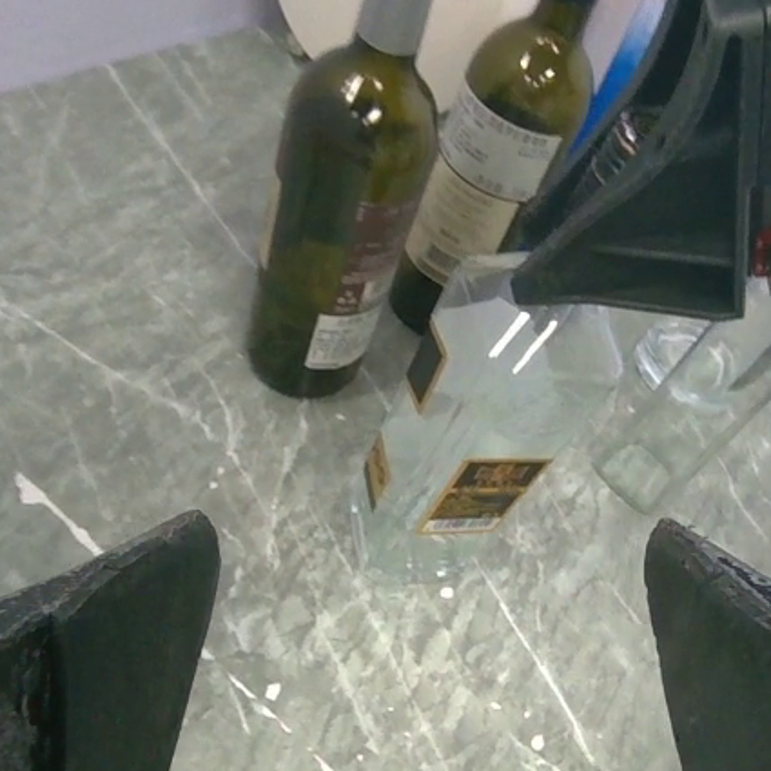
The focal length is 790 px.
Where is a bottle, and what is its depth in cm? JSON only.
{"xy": [358, 131], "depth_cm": 35.1}
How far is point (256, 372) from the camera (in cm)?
48.9
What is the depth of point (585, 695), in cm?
44.3
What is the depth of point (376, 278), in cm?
41.9
